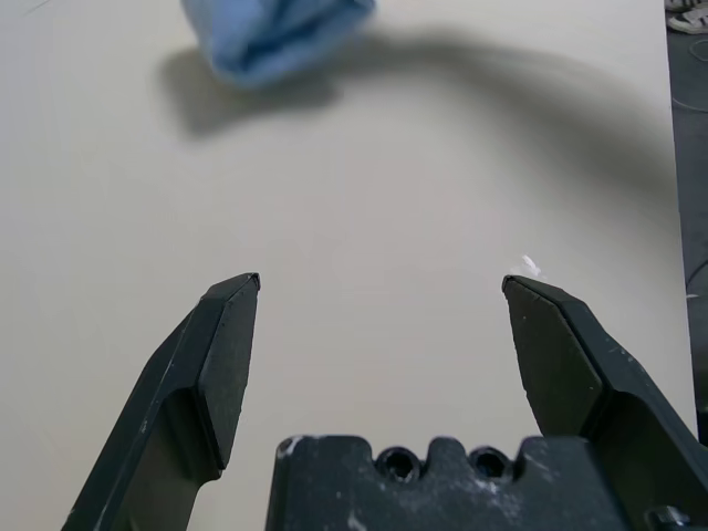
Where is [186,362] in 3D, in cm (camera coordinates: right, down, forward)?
(-3.1, 1.7, 8.1)

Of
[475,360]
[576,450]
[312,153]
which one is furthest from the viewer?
[312,153]

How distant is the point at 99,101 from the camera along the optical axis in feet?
1.102

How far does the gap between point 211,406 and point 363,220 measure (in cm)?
18.4

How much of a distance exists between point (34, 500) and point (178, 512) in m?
0.138

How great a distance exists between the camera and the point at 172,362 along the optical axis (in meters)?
0.081

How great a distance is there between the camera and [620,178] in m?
0.270

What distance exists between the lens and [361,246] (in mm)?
243

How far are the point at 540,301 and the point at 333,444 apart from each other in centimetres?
6.6

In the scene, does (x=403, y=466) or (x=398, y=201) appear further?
(x=398, y=201)

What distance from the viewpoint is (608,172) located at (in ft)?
0.900

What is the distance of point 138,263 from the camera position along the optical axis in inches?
9.37

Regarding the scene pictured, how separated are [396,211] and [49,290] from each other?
0.634 ft

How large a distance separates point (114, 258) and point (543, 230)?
24.1cm

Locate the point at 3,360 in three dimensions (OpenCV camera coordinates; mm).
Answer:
(-165, 44, 205)

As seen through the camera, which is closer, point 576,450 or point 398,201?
point 576,450

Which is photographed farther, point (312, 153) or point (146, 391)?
point (312, 153)

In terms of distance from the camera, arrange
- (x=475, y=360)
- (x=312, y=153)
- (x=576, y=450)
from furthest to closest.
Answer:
1. (x=312, y=153)
2. (x=475, y=360)
3. (x=576, y=450)

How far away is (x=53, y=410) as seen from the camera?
0.189 m

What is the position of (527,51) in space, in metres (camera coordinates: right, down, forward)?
(0.142, -0.178, 0.356)

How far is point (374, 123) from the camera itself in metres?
0.307

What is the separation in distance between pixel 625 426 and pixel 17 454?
0.716 ft

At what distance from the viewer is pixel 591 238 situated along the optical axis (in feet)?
0.798
